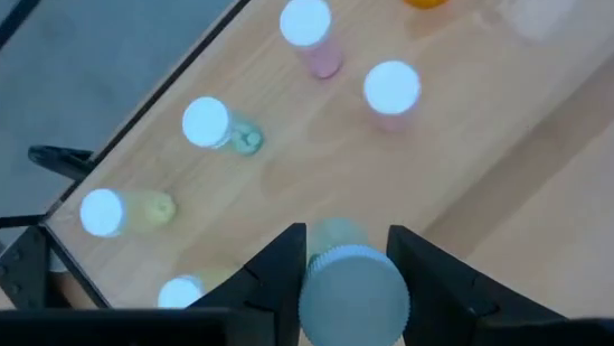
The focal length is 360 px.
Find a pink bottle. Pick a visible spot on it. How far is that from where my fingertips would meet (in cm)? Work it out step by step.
Where the fingertips would meet: at (350, 243), depth ≈ 11.0 cm
Pink bottle: at (305, 18), depth ≈ 18.3 cm
Forward = object depth - fingertip depth = 18.3 - 11.0 = 7.3 cm
Right of the fingertips ≈ -1.6 cm
Down from the fingertips ≈ -10.1 cm
Total distance = √(forward² + right² + down²) = √(7.3² + (-1.6)² + (-10.1)²) = 12.6 cm
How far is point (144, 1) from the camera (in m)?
1.224
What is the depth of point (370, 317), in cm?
8.3
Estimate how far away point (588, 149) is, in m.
0.255
